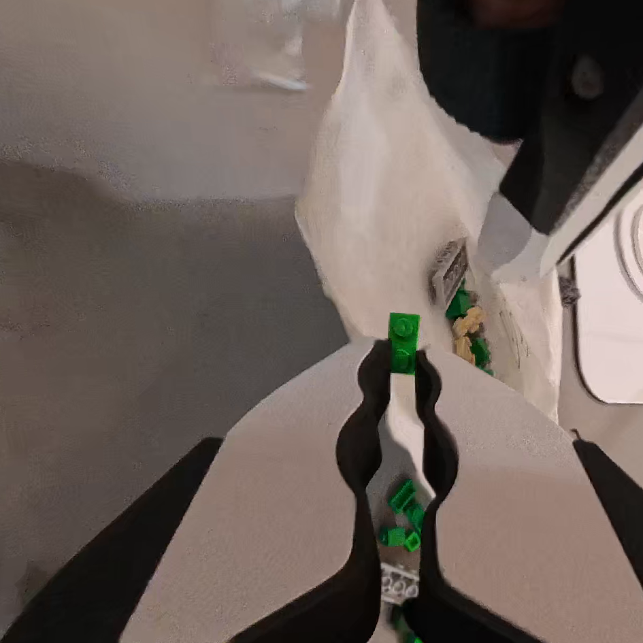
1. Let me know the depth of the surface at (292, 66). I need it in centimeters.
28.1 centimeters
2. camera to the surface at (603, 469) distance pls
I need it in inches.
3.2 inches
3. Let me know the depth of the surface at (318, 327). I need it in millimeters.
260 millimeters
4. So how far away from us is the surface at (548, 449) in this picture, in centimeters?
8.6 centimeters
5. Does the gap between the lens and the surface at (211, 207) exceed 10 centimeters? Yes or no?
yes
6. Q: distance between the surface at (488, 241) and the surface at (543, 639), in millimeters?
94 millimeters
